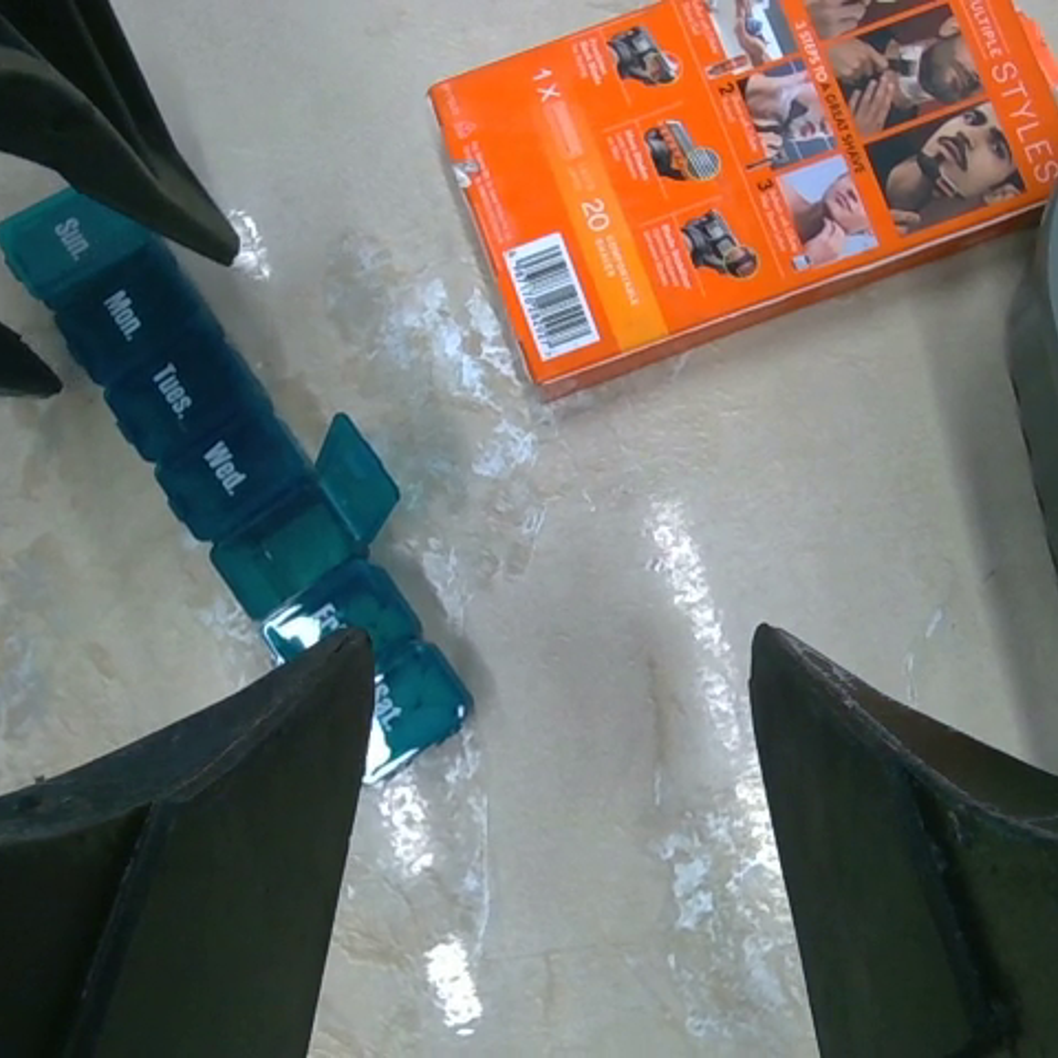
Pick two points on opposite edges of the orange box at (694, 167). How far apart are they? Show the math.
Real size ≈ 17.9 cm
Opposite edges: (482, 245), (1039, 41)
Apparent size = sqrt((1039 - 482)^2 + (245 - 41)^2) = 593 px
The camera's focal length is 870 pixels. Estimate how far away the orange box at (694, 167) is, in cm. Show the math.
Depth = focal length * real size / apparent size = 870 * 17.9 / 593 = 26.3 cm
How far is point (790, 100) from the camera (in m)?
0.26
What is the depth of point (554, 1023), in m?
0.26
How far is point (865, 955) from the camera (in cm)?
9.3
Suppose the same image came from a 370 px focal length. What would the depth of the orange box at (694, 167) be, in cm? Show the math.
Depth = focal length * real size / apparent size = 370 * 17.9 / 593 = 11.2 cm
